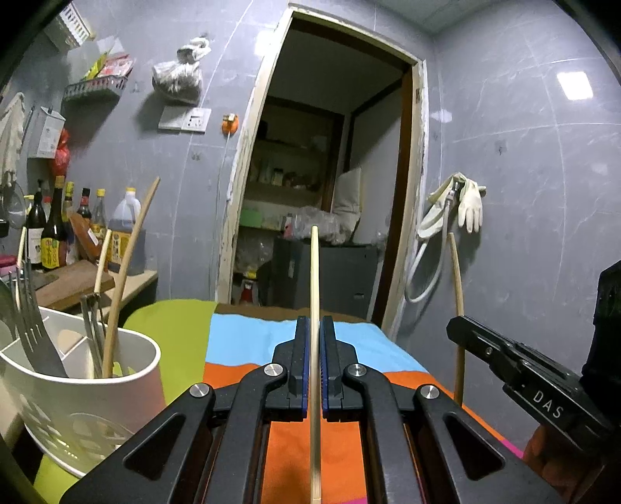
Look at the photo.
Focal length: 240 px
deeper of pixel (339, 270) and pixel (254, 126):
pixel (339, 270)
pixel (439, 372) distance from lens (metres):
0.81
nearest pick (pixel (269, 128), pixel (378, 240)):
pixel (378, 240)
sensor-to-pixel (344, 256) distance (metres):
1.28
pixel (237, 169) distance from lens (metres):
0.70
true distance pixel (439, 372) to pixel (344, 256) (metres):
0.76
